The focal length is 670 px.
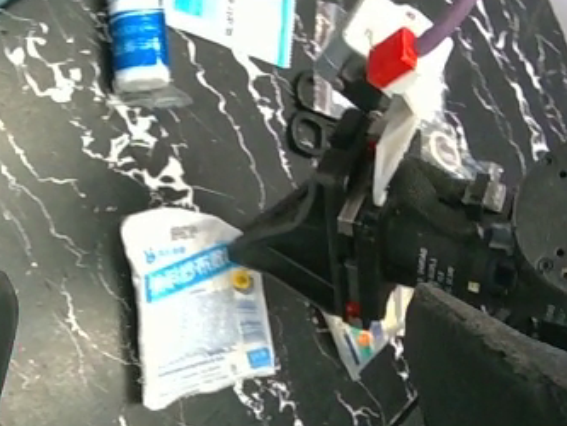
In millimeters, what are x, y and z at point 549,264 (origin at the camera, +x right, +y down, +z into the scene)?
(86, 17, 227)

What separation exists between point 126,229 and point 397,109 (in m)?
0.165

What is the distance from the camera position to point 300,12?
487 millimetres

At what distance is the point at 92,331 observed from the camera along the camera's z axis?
363mm

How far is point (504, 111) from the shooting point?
633 millimetres

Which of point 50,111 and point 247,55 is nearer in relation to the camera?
point 50,111

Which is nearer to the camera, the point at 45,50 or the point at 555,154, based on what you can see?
the point at 555,154

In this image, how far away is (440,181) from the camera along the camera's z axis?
12.43 inches

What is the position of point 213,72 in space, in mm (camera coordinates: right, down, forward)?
(-46, -92, 433)

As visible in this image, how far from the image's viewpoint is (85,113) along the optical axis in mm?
374

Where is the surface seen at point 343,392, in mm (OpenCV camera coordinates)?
(41, 125, 473)

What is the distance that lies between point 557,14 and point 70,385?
62.7cm

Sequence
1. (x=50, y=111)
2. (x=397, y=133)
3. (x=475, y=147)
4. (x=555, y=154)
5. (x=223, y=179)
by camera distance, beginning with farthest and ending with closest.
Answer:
(x=475, y=147) > (x=223, y=179) > (x=50, y=111) > (x=397, y=133) > (x=555, y=154)

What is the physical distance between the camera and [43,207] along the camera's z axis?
0.353 metres

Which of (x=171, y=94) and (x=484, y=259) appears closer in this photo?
(x=484, y=259)

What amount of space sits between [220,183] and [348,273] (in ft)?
0.428

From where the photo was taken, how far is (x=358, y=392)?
0.482 m

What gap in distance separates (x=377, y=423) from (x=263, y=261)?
7.06 inches

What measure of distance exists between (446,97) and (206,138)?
0.249 m

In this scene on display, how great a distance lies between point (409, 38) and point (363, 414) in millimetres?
306

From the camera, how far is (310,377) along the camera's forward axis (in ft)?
1.496

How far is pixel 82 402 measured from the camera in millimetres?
355

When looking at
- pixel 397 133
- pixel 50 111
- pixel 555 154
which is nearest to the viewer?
pixel 555 154
